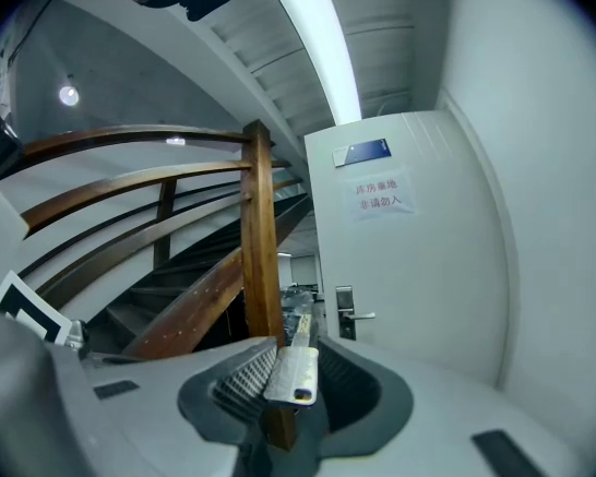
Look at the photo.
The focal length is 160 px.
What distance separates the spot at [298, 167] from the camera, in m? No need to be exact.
1.68 m
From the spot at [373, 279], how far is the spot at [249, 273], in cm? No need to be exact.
62 cm
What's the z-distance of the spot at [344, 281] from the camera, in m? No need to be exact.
0.68 m
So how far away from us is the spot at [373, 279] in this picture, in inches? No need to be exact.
25 in
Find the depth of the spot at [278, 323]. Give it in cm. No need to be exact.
83 cm
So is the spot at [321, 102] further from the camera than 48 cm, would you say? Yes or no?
yes
